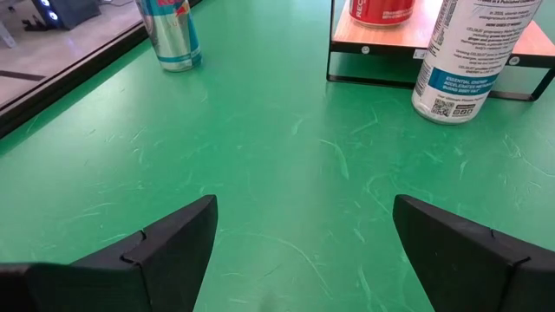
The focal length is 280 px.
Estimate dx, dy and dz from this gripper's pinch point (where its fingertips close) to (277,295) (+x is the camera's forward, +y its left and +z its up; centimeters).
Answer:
(5.8, 1.1, -6.3)

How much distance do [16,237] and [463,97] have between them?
0.362 metres

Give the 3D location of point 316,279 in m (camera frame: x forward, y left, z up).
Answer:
(0.173, -0.022, -0.074)

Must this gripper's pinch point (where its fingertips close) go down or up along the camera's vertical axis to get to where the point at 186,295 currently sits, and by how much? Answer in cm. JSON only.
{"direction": "down", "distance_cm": 2.0}

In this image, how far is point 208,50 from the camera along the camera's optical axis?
37.9 centimetres

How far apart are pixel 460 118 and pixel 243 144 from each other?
0.650 feet

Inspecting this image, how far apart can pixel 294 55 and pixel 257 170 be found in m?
0.197

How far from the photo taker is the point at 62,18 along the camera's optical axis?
8.024 ft

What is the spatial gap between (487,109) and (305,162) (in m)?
0.197

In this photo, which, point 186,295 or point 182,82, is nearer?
point 186,295

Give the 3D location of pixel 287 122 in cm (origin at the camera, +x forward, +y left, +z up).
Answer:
(27.3, -0.7, 3.5)

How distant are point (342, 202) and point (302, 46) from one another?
10.01 inches

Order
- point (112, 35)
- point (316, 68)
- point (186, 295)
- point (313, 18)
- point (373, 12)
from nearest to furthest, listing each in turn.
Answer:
point (186, 295) → point (373, 12) → point (316, 68) → point (313, 18) → point (112, 35)

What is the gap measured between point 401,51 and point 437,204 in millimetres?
157

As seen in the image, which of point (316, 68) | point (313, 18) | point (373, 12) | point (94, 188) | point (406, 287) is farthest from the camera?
point (313, 18)

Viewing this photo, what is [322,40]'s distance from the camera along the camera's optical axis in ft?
1.288

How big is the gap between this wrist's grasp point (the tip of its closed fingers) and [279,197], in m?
0.107

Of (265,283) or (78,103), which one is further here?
(78,103)

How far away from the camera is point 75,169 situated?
240 millimetres

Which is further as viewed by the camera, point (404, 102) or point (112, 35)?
point (112, 35)

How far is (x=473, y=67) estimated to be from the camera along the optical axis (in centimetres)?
21.4

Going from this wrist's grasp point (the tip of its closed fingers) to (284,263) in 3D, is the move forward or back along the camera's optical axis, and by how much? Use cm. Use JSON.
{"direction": "forward", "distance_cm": 7.0}

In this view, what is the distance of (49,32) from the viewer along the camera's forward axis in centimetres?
244.4

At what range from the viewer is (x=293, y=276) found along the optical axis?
174mm

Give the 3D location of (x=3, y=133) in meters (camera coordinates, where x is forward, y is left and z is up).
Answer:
(0.271, 0.269, 0.024)

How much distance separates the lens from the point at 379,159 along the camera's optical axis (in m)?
0.237

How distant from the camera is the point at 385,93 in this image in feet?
0.989
